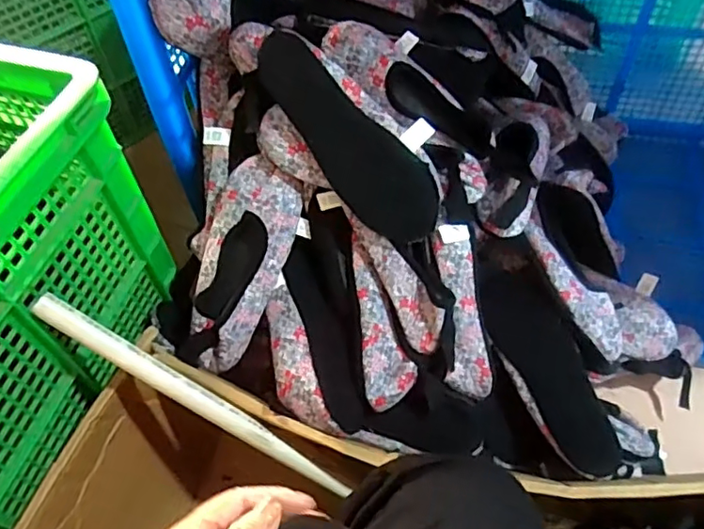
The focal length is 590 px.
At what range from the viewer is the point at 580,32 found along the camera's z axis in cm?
103.0

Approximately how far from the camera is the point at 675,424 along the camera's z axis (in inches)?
34.36

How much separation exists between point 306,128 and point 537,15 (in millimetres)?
562

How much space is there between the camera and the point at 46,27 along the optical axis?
3.382 feet

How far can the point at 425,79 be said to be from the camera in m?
0.713

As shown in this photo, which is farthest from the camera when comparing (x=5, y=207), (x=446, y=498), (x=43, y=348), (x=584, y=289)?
(x=584, y=289)

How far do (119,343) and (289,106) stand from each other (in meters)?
0.302

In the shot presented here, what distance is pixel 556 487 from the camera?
563 mm

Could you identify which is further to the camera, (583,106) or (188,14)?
(583,106)

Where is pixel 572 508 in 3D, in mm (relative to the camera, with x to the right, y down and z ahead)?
(275, 304, 736)

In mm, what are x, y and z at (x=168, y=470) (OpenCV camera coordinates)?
(-233, 261, 751)

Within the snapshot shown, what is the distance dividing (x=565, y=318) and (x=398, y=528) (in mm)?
372

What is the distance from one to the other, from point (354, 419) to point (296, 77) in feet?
1.218

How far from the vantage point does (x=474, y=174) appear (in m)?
0.670

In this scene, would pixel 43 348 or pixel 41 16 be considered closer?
pixel 43 348

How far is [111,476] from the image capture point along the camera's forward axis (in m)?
0.657

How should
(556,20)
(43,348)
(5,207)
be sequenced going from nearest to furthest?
(5,207) → (43,348) → (556,20)

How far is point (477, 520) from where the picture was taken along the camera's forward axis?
446mm

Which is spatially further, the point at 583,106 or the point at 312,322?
the point at 583,106

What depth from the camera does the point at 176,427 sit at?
754mm

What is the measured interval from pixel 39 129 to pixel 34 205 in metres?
0.070

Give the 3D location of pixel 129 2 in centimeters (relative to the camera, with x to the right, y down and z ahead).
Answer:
(-23.1, -27.2, 61.4)

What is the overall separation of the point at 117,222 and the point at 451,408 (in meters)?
0.434
